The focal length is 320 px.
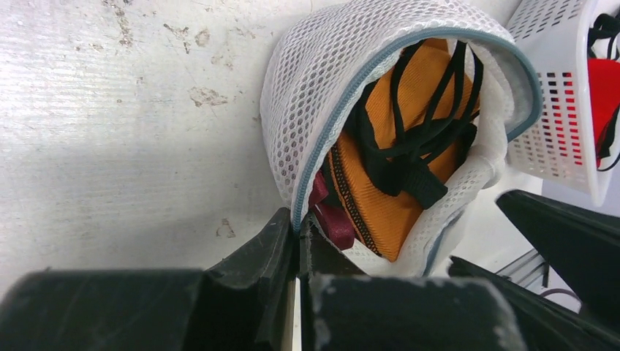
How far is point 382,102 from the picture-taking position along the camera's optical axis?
6.88 inches

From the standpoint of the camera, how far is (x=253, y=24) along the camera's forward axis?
0.193m

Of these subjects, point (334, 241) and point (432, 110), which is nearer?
point (334, 241)

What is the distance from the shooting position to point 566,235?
160 mm

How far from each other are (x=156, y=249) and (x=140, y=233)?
0.041ft

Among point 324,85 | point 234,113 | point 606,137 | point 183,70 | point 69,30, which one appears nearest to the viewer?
point 324,85

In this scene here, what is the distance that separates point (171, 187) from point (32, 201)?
58 millimetres

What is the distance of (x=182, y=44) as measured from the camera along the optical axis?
6.63 inches

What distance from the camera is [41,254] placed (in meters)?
0.140

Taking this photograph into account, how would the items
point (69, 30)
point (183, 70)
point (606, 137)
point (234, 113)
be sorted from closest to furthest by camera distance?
point (69, 30), point (183, 70), point (234, 113), point (606, 137)

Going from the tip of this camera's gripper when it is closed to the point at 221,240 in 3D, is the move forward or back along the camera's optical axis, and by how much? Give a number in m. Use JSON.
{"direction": "forward", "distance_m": 0.044}

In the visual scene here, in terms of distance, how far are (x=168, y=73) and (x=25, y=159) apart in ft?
0.243

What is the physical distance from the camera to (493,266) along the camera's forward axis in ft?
1.572

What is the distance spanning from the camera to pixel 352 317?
0.100 ft

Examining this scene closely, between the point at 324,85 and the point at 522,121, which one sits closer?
the point at 324,85

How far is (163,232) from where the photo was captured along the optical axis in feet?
0.564

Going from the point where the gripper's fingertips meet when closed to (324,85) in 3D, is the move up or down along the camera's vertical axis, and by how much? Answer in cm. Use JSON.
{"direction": "up", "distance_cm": 5.1}

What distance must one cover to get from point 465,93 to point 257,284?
0.591 ft

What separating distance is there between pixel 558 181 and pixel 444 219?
339 mm

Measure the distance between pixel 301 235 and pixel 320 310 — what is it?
0.252 feet

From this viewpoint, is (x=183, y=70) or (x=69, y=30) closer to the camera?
(x=69, y=30)

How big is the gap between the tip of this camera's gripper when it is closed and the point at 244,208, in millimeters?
63

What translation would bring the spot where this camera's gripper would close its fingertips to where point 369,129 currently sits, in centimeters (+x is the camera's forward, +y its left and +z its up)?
(1.8, -3.8, 4.4)

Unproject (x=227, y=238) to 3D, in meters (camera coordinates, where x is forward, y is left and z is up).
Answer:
(0.196, 0.050, -0.036)

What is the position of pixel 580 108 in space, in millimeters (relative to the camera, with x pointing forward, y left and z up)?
(316, -275, 72)

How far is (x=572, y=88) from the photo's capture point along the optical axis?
1.024 ft

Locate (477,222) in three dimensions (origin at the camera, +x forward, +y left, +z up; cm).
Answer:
(42.5, -22.8, -5.8)
